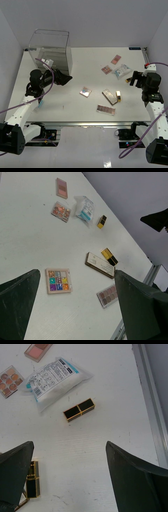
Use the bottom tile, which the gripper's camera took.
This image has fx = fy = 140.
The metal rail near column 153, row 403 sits 358 millimetres from the camera.
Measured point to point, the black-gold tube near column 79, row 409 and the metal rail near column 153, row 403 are 194 millimetres apart.
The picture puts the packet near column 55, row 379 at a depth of 308 millimetres.
